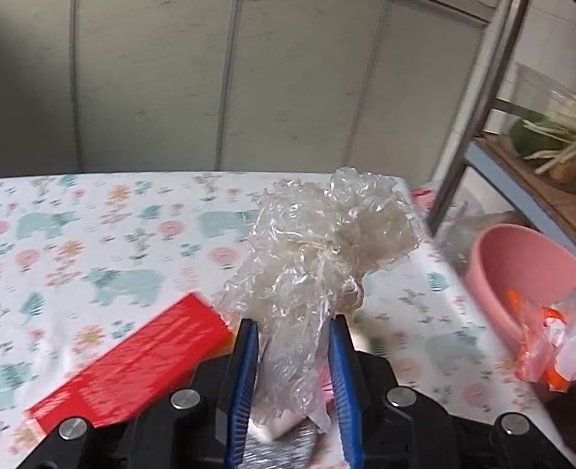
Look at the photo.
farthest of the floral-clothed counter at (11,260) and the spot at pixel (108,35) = the spot at pixel (108,35)
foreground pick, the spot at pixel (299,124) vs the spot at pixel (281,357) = the spot at pixel (281,357)
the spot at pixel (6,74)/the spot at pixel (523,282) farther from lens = the spot at pixel (6,74)
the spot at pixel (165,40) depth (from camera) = 783 mm
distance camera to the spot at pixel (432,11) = 877 mm
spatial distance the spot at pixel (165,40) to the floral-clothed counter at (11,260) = 714 mm
